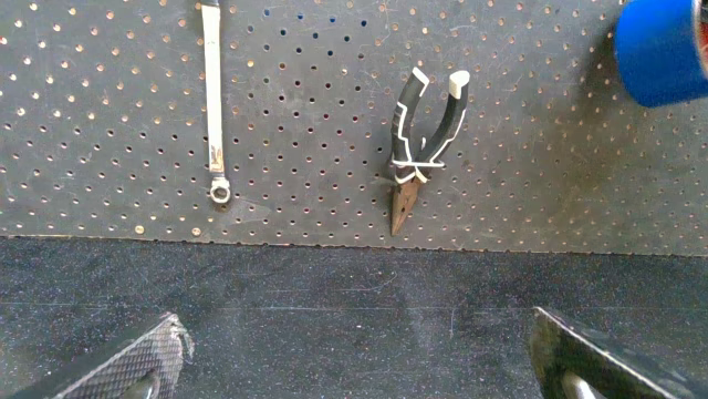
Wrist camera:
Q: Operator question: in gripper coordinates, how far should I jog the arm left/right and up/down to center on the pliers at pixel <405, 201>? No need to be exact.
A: right: 4cm / down: 8cm
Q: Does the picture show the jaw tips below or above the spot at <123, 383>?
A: above
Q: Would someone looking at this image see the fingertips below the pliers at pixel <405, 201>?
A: yes
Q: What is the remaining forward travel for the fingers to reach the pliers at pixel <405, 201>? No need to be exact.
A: 24cm
